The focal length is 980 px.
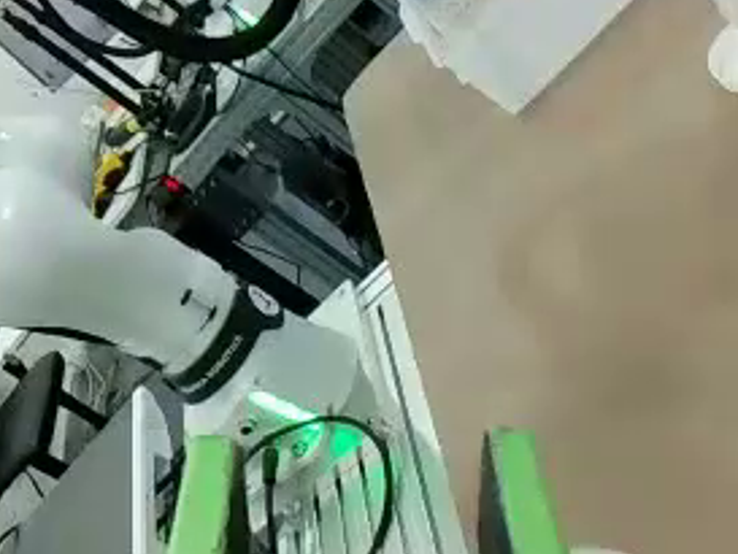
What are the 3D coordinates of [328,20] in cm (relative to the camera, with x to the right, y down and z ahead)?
(-7.4, -47.9, 179.4)

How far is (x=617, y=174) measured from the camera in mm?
570

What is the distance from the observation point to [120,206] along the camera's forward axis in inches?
73.20

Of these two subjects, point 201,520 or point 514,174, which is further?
point 514,174

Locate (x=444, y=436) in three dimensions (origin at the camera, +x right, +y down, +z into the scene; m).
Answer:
(0.044, 0.091, 0.556)

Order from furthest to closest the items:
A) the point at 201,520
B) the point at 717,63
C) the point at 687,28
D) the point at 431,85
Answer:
the point at 431,85 > the point at 687,28 > the point at 717,63 > the point at 201,520

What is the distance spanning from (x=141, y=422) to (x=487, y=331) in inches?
24.08

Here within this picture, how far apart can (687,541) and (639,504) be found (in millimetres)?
37

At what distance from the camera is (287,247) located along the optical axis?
6.842ft

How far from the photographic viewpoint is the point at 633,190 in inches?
21.68

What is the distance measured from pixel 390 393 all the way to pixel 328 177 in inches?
55.08

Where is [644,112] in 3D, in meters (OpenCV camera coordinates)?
(0.170, -0.100, 0.584)

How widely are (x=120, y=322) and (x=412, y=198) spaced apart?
26.4 centimetres

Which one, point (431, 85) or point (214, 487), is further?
point (431, 85)

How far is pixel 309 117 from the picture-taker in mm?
1926

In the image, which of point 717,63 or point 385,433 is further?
point 385,433

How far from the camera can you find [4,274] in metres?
0.718

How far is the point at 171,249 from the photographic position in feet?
2.730

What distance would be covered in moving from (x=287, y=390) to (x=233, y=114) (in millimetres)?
1052

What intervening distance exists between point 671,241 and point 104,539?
2.395 ft

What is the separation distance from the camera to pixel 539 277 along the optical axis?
1.886ft

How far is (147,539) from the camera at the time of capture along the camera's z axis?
94.3cm

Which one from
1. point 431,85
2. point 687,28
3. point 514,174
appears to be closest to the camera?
point 687,28
